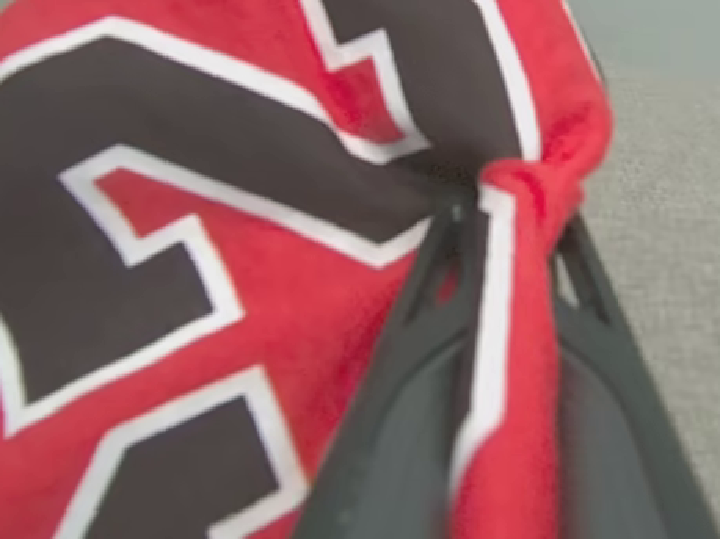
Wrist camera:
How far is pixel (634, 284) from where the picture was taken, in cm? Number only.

20.6

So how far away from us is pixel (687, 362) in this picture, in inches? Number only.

7.5

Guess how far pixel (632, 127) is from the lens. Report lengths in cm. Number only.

25.5

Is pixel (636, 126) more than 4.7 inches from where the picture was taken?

yes

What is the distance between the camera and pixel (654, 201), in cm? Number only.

22.8

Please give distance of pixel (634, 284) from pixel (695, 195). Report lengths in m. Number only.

0.049

